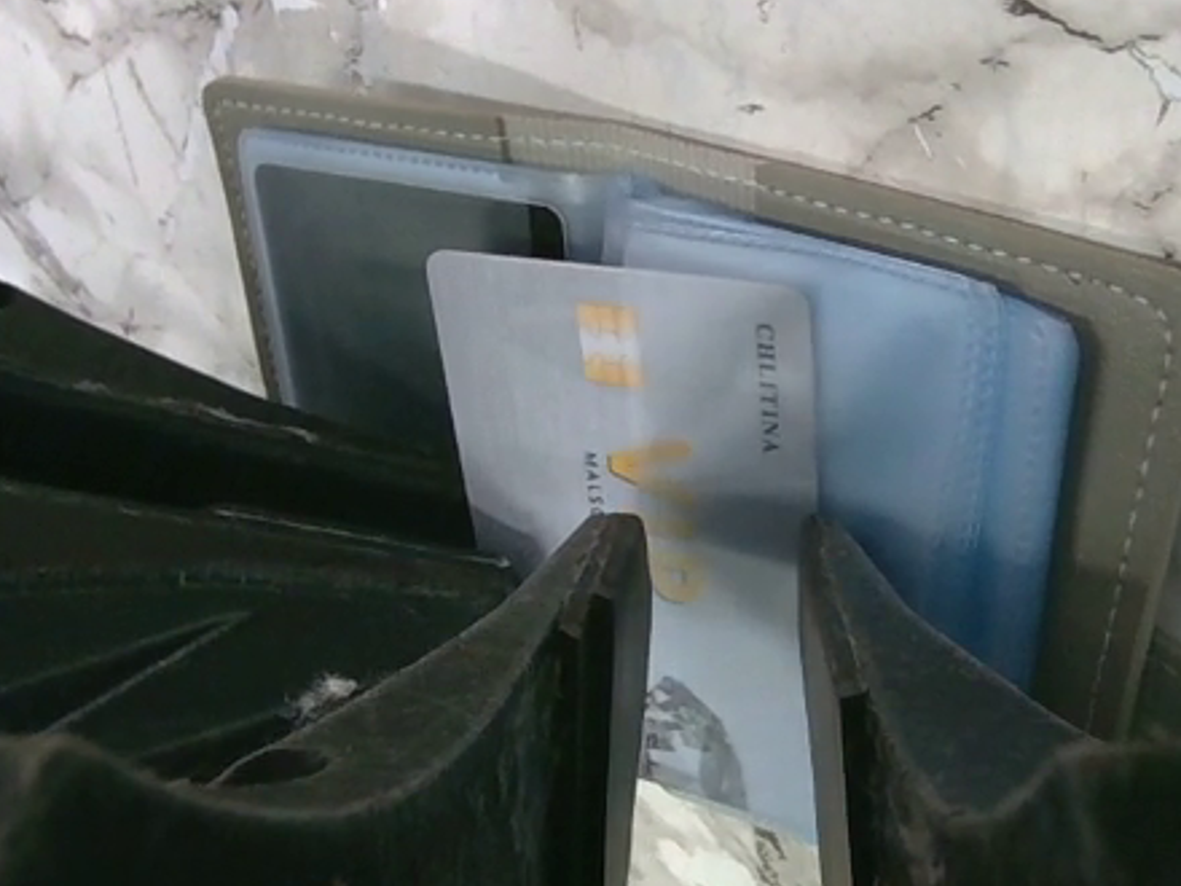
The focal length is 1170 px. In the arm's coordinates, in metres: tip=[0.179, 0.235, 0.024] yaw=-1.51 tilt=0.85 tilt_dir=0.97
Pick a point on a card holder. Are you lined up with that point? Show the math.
Card holder: pixel (1131, 304)
Going straight down, the gripper lands at: (746, 528)
Error right in the picture ≈ 0.046 m
Error up in the picture ≈ 0.038 m
Picture right, in the arm's axes = (cos(yaw), sin(yaw)) = (cos(-1.51), sin(-1.51)) = (0.061, -0.998)
Picture up, in the arm's axes = (-sin(yaw), cos(yaw)) = (0.998, 0.061)
Move = error right × picture right + error up × picture up = 0.046 × (0.061, -0.998) + 0.038 × (0.998, 0.061) = (0.041, -0.044) m
New position = tip + move = (0.179, 0.235) + (0.041, -0.044) = (0.220, 0.191) m
Length of the move = √(0.041² + (-0.044)²) = 0.060 m
Lined up (within 0.02 m)? 0.060 ≥ 0.02, so no
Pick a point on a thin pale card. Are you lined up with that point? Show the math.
Thin pale card: pixel (626, 371)
Going straight down, the gripper lands at: (746, 528)
Error right in the picture ≈ -0.016 m
Error up in the picture ≈ 0.019 m
Picture right, in the arm's axes = (cos(yaw), sin(yaw)) = (cos(-1.51), sin(-1.51)) = (0.061, -0.998)
Picture up, in the arm's axes = (-sin(yaw), cos(yaw)) = (0.998, 0.061)
Move = error right × picture right + error up × picture up = -0.016 × (0.061, -0.998) + 0.019 × (0.998, 0.061) = (0.018, 0.017) m
New position = tip + move = (0.179, 0.235) + (0.018, 0.017) = (0.197, 0.252) m
Length of the move = √(0.018² + 0.017²) = 0.025 m
Lined up (within 0.02 m)? 0.025 ≥ 0.02, so no
